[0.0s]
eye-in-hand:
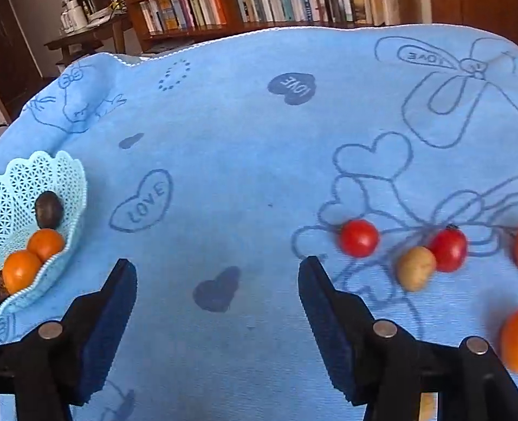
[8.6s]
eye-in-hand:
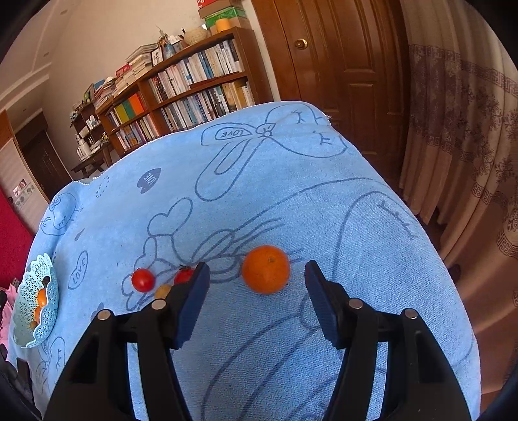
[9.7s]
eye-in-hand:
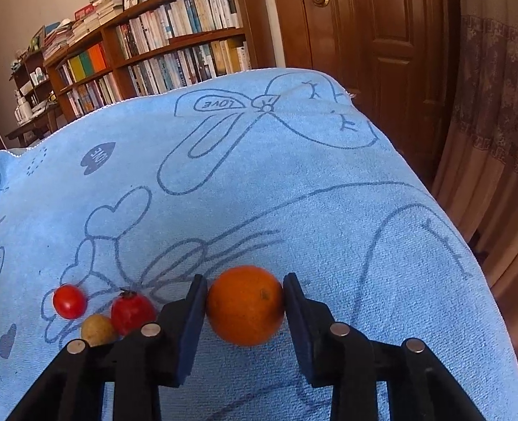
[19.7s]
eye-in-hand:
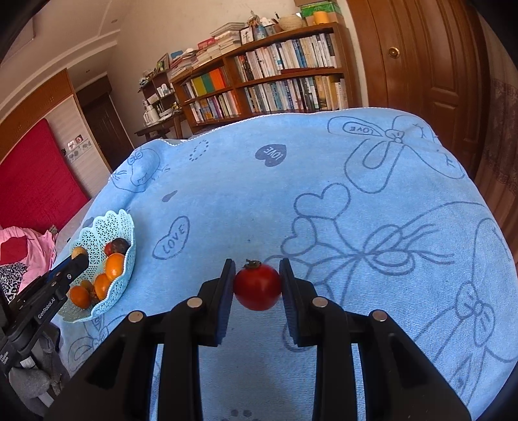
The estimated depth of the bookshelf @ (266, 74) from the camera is 109 centimeters.
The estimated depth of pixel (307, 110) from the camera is 111 centimeters.
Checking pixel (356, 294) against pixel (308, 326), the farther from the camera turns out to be pixel (356, 294).
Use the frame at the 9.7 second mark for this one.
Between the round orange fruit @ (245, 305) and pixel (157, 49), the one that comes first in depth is the round orange fruit @ (245, 305).
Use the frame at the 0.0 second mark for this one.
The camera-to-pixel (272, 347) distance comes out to 19 centimeters.
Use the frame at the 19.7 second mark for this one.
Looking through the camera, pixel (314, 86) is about 96 centimeters away.
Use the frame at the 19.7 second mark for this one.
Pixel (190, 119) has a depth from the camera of 182 centimeters.
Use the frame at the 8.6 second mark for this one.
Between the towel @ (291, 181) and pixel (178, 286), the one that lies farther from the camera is the towel @ (291, 181).
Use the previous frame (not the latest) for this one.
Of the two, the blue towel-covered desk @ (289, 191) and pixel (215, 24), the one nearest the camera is the blue towel-covered desk @ (289, 191).
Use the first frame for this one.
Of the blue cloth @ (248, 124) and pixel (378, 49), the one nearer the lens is the blue cloth @ (248, 124).
